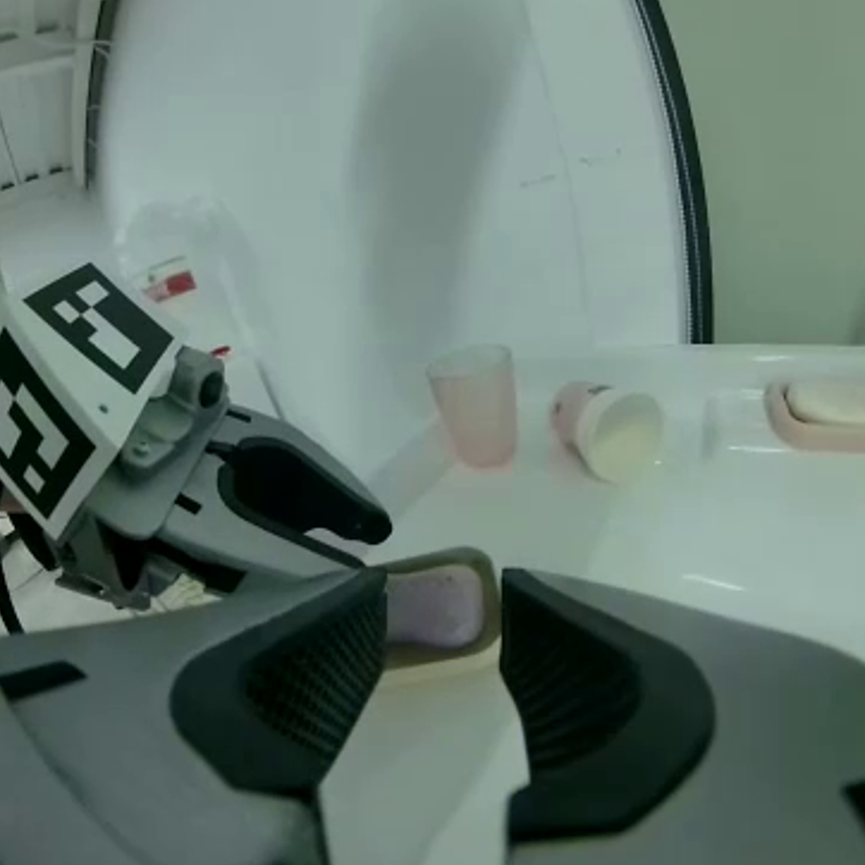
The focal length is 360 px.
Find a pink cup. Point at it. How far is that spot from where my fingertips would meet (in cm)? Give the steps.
Where the fingertips would meet: pixel (415, 557), depth ≈ 10.7 cm
Pink cup: pixel (469, 381), depth ≈ 28.8 cm
Forward = object depth - fingertip depth = 28.8 - 10.7 = 18.1 cm
Right of the fingertips ≈ 3.3 cm
Down from the fingertips ≈ -5.8 cm
Total distance = √(forward² + right² + down²) = √(18.1² + 3.3² + (-5.8)²) = 19.3 cm
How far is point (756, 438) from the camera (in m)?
0.235
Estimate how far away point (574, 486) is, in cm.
28.0
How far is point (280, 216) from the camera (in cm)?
67.2
